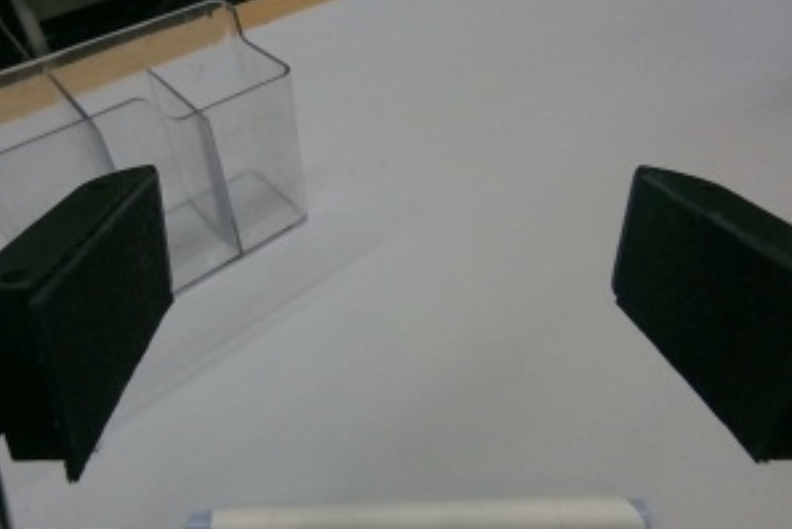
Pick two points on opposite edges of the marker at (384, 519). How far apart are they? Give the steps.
Actual span ≈ 14.6 cm
Endpoints: (195, 519), (644, 519)
Span in pixels = 644 − 195 = 449 px
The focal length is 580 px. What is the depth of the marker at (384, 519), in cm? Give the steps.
Depth = focal length × actual span ÷ span in pixels = 580 × 14.6 ÷ 449 = 18.9 cm
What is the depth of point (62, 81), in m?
0.248
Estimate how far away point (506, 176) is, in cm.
32.8
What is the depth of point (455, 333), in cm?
25.3
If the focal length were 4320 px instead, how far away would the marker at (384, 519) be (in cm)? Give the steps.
Depth = focal length × actual span ÷ span in pixels = 4320 × 14.6 ÷ 449 = 140.5 cm
